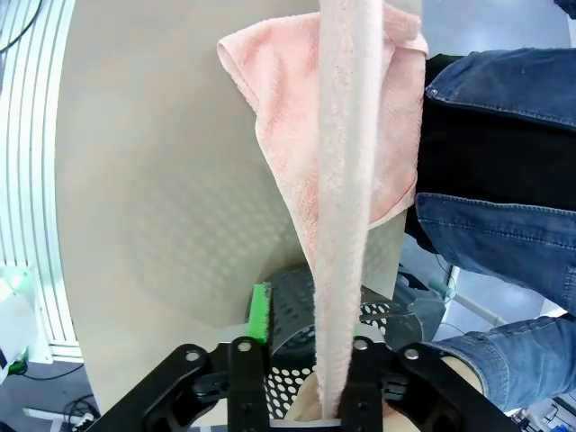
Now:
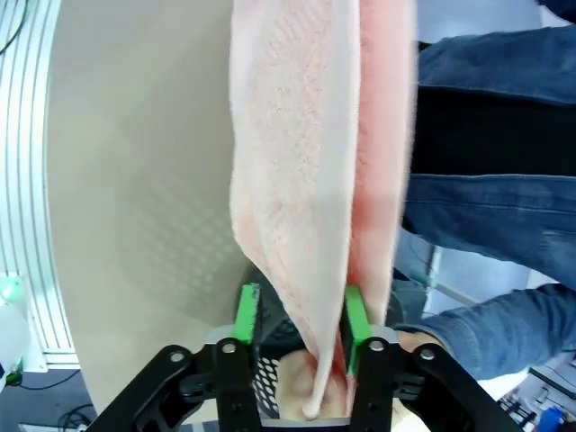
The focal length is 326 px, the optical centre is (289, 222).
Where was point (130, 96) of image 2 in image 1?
[144, 89]
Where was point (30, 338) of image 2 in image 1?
[35, 329]
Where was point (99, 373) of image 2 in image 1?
[102, 371]
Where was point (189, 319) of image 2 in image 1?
[197, 323]
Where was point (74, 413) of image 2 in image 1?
[80, 401]
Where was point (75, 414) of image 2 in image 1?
[81, 402]
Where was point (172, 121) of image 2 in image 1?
[188, 117]
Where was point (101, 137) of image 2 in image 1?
[113, 130]
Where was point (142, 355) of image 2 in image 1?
[147, 355]
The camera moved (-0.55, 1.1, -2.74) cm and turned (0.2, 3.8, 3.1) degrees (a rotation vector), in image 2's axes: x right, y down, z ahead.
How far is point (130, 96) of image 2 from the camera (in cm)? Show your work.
Same point in image 1: (144, 89)
Lens distortion: too large to triangulate
Depth ≈ 41.8 cm
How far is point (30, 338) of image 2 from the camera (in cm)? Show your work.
Same point in image 1: (35, 329)
Lens distortion: too large to triangulate
Depth ≈ 52.2 cm
